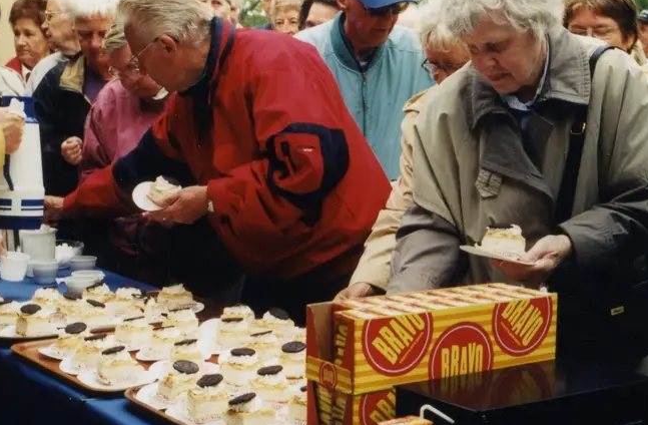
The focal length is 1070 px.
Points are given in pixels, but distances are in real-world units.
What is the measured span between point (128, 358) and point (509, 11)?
1.09m

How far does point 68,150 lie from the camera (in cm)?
420

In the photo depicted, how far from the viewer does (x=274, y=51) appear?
299 centimetres

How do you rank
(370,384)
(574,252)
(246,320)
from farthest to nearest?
(246,320)
(574,252)
(370,384)

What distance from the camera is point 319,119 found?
294cm

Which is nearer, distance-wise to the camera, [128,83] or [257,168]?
[257,168]

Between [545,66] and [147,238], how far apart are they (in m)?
1.69

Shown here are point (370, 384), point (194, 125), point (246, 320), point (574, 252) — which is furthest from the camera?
point (194, 125)

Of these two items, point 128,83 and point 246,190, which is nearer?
point 246,190

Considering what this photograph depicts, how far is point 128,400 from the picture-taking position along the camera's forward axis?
2156 millimetres

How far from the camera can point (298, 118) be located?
9.52 ft

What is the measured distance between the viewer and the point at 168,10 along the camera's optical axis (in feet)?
9.61

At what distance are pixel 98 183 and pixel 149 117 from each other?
12.9 inches

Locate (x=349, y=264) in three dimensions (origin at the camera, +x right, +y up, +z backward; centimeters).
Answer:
(7, -15, -313)

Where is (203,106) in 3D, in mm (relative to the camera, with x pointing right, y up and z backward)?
(-351, 309, -3112)

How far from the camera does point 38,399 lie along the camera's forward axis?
98.1 inches

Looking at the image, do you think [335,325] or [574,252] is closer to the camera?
[335,325]

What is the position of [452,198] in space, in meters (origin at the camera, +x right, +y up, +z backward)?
(0.28, 0.03, -2.39)

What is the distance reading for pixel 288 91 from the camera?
2.92 meters

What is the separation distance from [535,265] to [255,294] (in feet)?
4.12

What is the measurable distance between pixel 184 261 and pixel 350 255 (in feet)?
1.99

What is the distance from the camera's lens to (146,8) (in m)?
2.92

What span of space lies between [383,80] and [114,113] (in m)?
1.08
